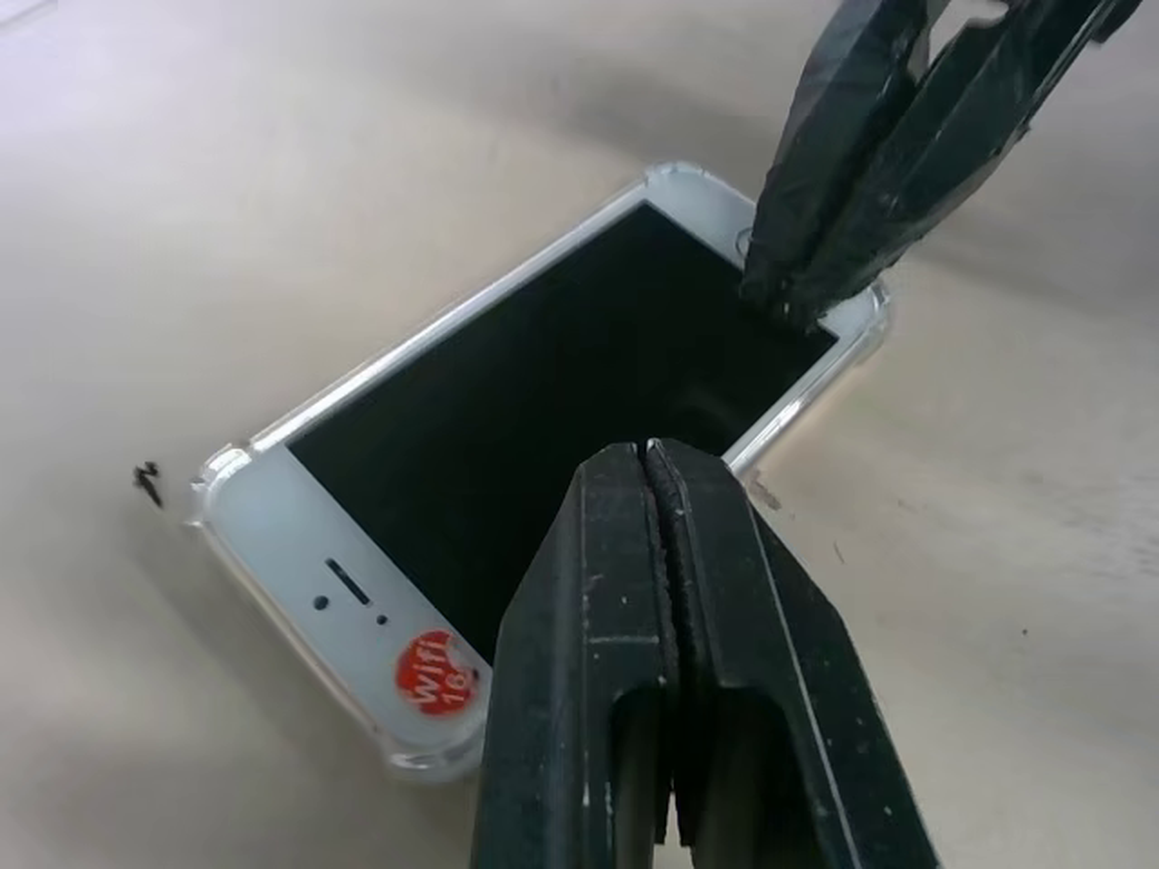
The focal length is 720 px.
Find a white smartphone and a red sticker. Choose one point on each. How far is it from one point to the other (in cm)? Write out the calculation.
White smartphone: at (384, 516), depth ~ 11.6 cm
Red sticker: at (431, 678), depth ~ 10.4 cm
Difference across the image ~ 2.4 cm
Depth difference = 11.6 - 10.4 = 1.2 cm
Total distance = sqrt(difference across the image**2 + depth difference**2) = sqrt(2.4**2 + 1.2**2) = 2.7 cm
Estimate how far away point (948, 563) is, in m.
0.118
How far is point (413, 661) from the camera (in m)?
0.105
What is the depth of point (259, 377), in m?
0.128
